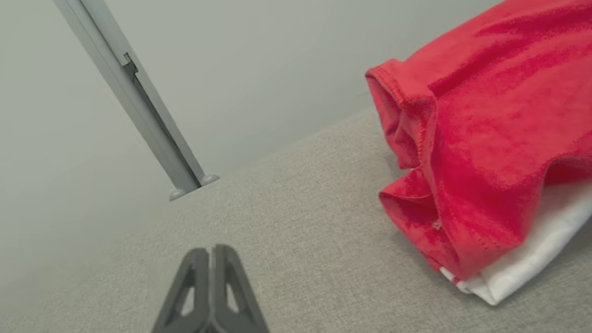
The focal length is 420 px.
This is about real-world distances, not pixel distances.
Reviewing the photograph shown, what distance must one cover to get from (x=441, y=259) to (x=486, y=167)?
0.05 meters

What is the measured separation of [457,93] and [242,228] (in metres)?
0.18

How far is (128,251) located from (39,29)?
19.03 inches

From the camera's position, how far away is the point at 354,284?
0.847 ft

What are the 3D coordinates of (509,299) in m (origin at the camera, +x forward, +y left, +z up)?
(0.222, -0.102, -0.066)

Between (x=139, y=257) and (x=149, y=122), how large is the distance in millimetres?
430

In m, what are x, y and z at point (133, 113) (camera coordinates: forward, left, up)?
(0.739, 0.297, 0.100)

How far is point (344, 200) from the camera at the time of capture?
33.7cm

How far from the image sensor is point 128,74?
72.1 centimetres

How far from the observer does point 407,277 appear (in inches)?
9.89

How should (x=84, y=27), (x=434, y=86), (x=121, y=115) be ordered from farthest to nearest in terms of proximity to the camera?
1. (x=121, y=115)
2. (x=84, y=27)
3. (x=434, y=86)

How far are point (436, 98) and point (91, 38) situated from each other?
0.61m

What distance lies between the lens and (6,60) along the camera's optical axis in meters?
0.66

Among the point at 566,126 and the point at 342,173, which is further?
the point at 342,173

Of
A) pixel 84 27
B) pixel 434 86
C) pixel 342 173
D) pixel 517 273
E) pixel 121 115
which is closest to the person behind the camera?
pixel 517 273

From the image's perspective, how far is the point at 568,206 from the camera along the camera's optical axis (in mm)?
226

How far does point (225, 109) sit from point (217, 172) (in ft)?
0.41

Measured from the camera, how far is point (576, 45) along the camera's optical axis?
27.2 centimetres

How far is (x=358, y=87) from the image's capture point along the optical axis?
0.80 m

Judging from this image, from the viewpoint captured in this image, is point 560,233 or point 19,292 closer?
point 560,233

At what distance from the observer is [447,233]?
8.44 inches

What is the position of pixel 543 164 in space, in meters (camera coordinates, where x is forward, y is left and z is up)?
(0.213, -0.107, 0.000)

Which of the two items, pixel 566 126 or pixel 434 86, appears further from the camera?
pixel 434 86
